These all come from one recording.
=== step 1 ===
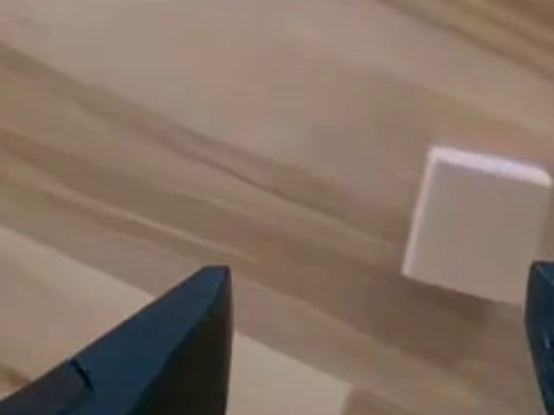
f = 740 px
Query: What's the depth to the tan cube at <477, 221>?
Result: 17.6 centimetres
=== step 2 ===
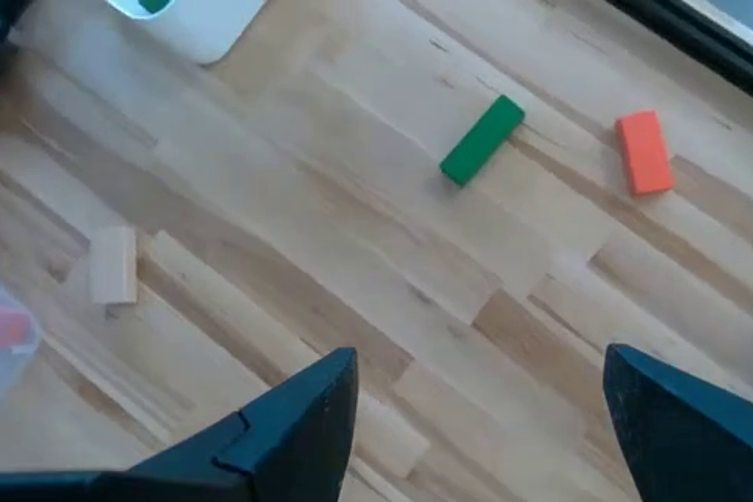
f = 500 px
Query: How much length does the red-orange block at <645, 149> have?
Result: 6.4 centimetres
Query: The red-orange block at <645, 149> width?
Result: 3.4 centimetres
